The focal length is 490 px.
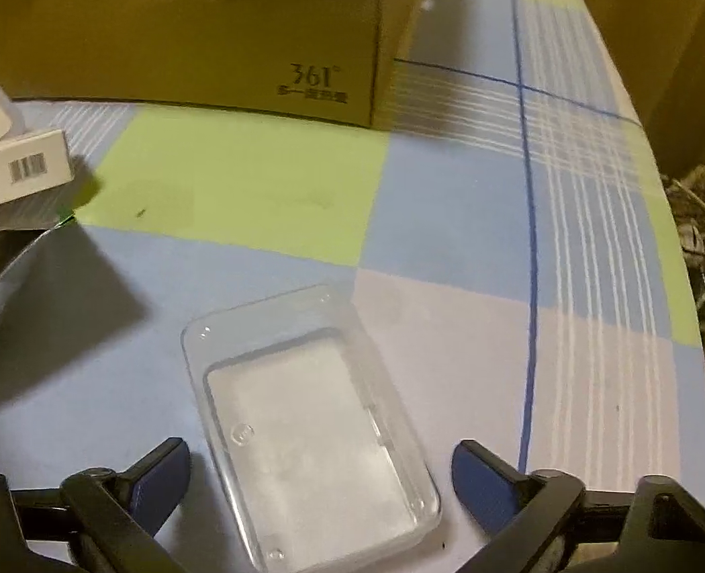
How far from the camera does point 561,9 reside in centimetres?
38.4

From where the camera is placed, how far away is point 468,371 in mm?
180

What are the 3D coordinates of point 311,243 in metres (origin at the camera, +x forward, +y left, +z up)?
(0.211, 0.017, 0.018)

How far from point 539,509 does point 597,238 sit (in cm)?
17.9

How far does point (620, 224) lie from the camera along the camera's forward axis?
0.232 m

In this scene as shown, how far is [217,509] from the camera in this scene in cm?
14.6

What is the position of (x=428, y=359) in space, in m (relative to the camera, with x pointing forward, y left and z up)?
(0.182, -0.028, -0.026)

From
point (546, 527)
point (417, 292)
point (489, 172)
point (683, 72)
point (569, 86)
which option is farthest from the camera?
point (683, 72)

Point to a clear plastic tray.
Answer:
(317,434)

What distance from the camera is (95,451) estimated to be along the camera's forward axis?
153 millimetres

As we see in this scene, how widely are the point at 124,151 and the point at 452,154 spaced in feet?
0.569

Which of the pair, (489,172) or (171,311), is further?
(489,172)

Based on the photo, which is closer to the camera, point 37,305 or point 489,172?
point 37,305

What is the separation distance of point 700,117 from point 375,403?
2.922 feet

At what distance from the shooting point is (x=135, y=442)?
15.6cm

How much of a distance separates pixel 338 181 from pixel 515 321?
0.104 metres

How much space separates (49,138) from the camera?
195mm

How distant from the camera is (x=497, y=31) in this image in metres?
0.340
